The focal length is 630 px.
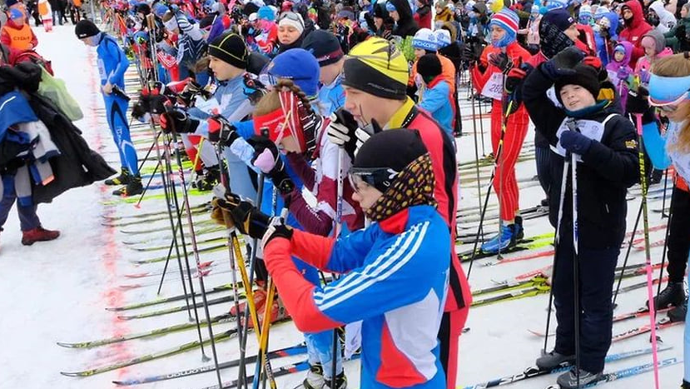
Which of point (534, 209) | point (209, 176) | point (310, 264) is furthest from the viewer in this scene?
point (209, 176)

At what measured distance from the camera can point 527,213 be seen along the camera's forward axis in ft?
20.6

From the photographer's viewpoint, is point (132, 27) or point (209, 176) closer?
point (209, 176)

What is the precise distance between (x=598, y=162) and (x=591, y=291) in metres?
0.73

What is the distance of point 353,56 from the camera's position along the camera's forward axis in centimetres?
239

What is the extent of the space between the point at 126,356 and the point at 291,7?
12.1 m

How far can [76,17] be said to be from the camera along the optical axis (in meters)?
27.9

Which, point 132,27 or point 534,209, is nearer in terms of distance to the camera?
point 534,209

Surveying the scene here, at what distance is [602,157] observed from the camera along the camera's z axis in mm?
2935

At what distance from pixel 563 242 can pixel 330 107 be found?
1.57m

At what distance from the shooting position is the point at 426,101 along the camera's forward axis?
5.07m

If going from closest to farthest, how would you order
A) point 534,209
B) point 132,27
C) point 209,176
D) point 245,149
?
point 245,149
point 534,209
point 209,176
point 132,27

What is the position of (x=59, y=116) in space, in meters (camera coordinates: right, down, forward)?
(-2.55, -0.70, 5.96)

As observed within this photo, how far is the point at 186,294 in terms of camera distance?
461 cm

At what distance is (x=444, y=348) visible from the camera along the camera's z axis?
86.6 inches

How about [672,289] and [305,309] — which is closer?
[305,309]

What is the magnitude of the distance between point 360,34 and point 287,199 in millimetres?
9172

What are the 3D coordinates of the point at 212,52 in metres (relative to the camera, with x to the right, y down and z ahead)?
(-0.89, -0.96, 4.40)

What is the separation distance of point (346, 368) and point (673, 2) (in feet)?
39.5

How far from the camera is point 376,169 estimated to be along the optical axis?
1909mm

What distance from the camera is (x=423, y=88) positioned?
5464 millimetres

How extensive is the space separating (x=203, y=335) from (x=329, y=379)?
1.29m

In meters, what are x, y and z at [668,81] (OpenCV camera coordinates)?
(1.34, -0.47, 2.52)
